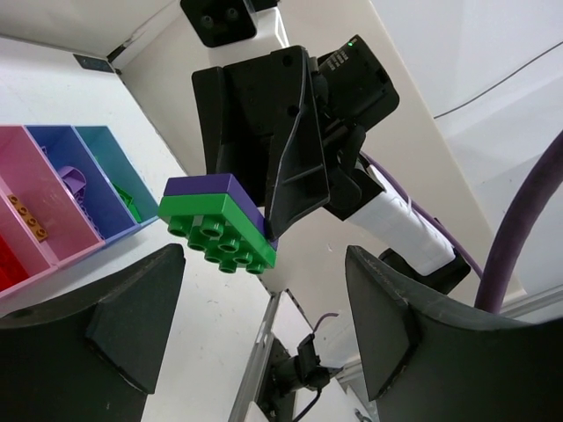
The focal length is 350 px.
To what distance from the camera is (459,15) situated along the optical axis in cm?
117.8

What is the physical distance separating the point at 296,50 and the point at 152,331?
17.3cm

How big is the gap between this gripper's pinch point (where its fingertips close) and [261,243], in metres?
0.017

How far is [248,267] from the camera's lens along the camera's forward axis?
172 mm

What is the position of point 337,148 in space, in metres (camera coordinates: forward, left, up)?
(0.321, -0.058, 0.062)

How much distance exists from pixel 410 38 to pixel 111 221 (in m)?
1.219

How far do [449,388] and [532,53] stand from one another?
4.910ft

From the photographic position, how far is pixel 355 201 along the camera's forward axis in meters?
0.342

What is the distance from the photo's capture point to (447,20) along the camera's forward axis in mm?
1191

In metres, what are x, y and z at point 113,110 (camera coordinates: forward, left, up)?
(0.713, 0.335, 0.216)

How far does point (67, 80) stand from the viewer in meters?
0.630

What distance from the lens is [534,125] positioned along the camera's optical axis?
1.205 meters

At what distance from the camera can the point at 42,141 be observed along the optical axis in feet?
1.493

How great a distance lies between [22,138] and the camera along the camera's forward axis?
0.397 m

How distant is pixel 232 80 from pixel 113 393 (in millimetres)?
199

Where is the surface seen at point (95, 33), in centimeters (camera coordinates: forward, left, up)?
(71.4, 37.5, 37.8)

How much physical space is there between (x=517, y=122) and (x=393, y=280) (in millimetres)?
1429

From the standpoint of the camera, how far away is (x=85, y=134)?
1.680 feet

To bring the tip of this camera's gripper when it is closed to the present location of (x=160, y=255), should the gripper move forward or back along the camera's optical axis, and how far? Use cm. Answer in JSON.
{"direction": "back", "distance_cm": 2.1}

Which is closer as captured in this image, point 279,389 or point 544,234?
point 279,389

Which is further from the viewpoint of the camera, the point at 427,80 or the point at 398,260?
the point at 427,80

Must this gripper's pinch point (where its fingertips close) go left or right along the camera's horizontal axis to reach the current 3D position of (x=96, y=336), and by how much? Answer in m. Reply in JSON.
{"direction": "left", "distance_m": 0.036}

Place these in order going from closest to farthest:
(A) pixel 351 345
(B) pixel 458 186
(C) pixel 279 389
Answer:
1. (A) pixel 351 345
2. (C) pixel 279 389
3. (B) pixel 458 186

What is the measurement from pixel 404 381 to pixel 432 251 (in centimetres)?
39.3

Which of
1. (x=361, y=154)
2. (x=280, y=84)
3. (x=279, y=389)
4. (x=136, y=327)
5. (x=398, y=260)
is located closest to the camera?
(x=136, y=327)

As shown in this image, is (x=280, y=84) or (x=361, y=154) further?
(x=361, y=154)

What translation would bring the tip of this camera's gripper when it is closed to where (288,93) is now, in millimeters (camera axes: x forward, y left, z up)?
(58, -14, 89)
